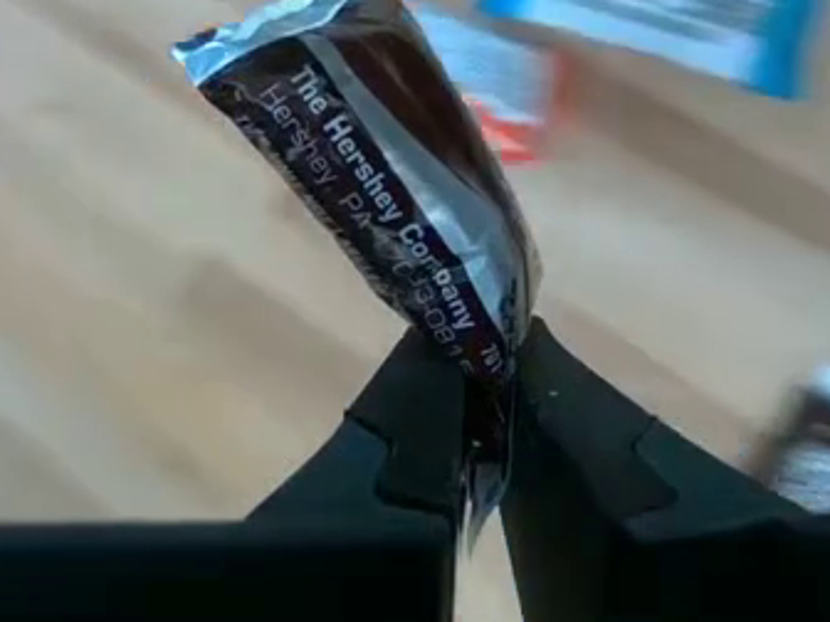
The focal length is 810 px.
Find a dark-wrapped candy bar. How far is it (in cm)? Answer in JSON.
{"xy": [374, 156], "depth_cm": 8.3}
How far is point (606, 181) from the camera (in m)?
0.251
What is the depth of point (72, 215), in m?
0.326
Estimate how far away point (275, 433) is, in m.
0.311
